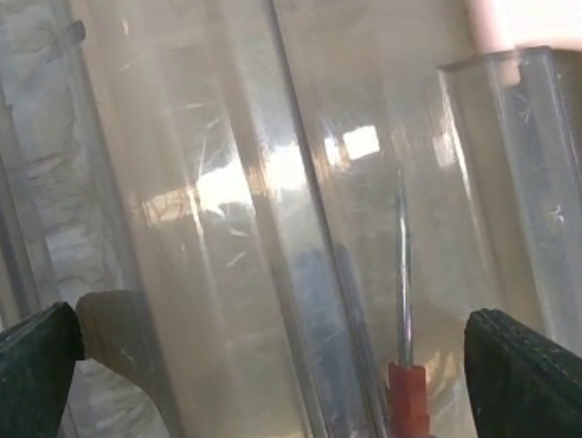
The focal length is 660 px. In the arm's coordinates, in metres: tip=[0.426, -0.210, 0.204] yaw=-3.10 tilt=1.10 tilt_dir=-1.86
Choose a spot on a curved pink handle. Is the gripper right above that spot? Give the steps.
Curved pink handle: pixel (508, 21)
Spot straight below the gripper: (274, 327)
Offset right in the picture ≈ 0.050 m
Offset up in the picture ≈ 0.075 m
Picture right, in the arm's axes = (cos(yaw), sin(yaw)) = (cos(-3.10), sin(-3.10)) = (-0.999, -0.042)
Picture up, in the arm's axes = (-sin(yaw), cos(yaw)) = (0.042, -0.999)
Move = offset right * picture right + offset up * picture up = 0.050 * (-0.999, -0.042) + 0.075 * (0.042, -0.999) = (-0.047, -0.077) m
New position = tip + move = (0.426, -0.210) + (-0.047, -0.077) = (0.379, -0.287) m
Length of the move = sqrt((-0.047)^2 + (-0.077)^2) = 0.090 m
Lined up (within 0.02 m)? 0.090 >= 0.02, so no
